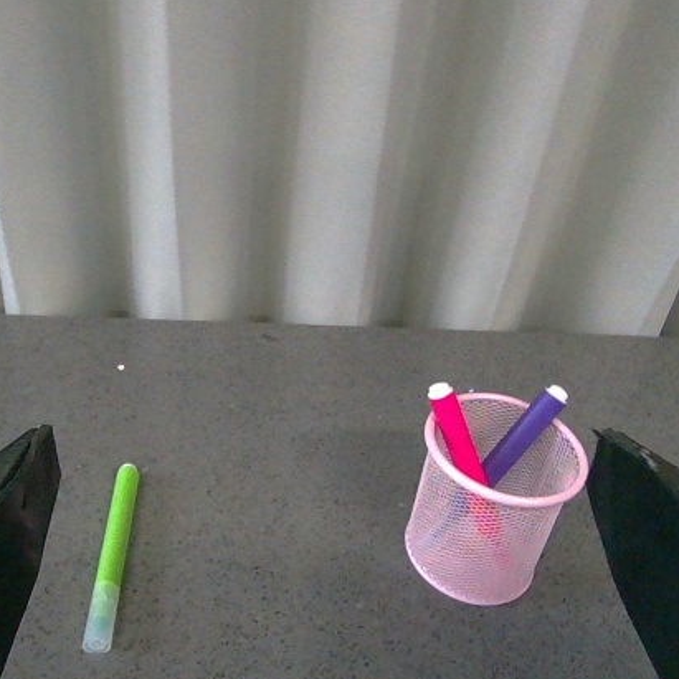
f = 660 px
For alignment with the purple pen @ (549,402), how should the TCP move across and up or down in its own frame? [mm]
146 mm to the right / 143 mm down
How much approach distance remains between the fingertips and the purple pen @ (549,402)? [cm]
20.1 cm
